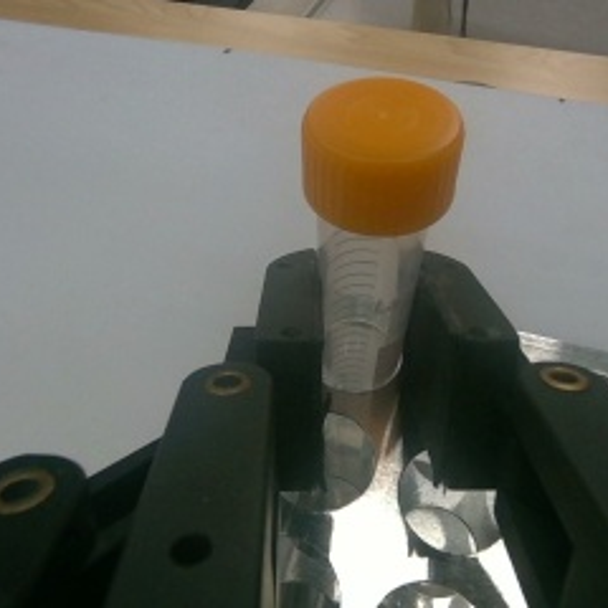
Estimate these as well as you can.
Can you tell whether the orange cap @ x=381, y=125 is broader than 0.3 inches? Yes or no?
Yes
